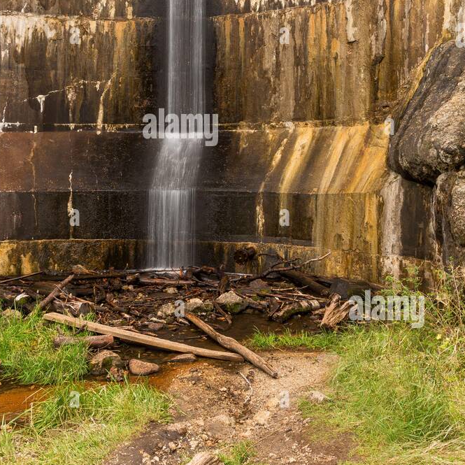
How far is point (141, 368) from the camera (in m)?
7.301
